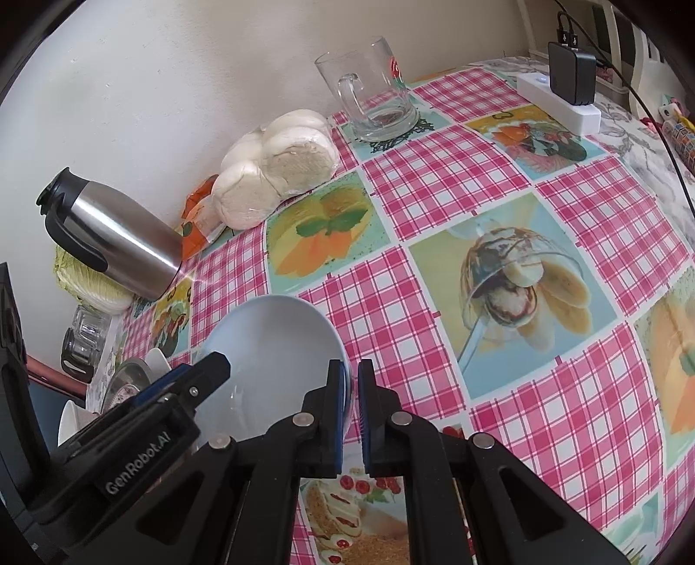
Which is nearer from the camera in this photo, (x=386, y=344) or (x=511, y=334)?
(x=511, y=334)

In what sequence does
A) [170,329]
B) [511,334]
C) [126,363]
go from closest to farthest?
[511,334] → [126,363] → [170,329]

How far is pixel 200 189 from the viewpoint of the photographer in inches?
13.52

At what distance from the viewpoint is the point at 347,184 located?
0.819 ft

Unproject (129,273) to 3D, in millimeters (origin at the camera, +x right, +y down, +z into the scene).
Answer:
(-330, -38, 306)

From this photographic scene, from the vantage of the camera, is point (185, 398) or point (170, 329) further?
point (170, 329)

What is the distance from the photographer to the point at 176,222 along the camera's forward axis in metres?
0.47

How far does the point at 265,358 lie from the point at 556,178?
26.9cm

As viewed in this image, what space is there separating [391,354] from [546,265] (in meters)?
0.12

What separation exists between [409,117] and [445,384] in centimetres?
27.6

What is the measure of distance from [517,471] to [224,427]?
0.17 metres

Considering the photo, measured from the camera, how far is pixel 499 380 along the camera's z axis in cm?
12.8

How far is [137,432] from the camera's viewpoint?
2.51 inches

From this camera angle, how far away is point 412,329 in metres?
0.17

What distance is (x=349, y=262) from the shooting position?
0.683 ft

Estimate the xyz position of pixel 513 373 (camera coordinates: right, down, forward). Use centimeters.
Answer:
(9.5, 4.2, 12.6)

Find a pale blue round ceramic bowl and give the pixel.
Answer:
[269, 348]

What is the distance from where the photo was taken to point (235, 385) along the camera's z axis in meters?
0.17
